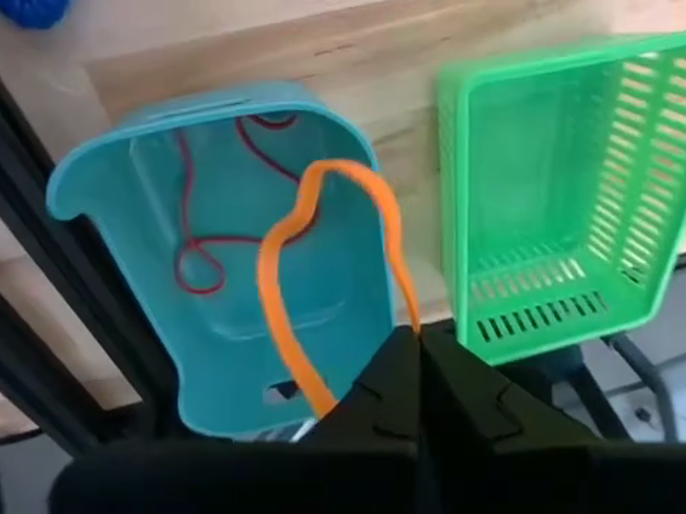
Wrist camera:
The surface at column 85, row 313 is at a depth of 8.7 in.
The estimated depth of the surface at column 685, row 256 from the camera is 11.6 in.
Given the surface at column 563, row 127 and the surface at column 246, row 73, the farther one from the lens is the surface at column 563, row 127.
